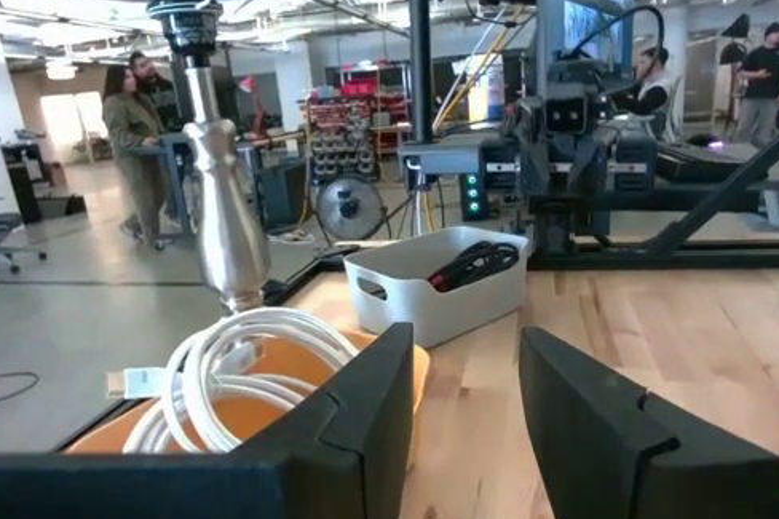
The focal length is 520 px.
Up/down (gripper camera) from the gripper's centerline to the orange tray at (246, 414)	down
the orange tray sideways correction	left 124 mm
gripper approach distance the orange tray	184 mm
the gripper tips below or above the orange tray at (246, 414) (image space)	above
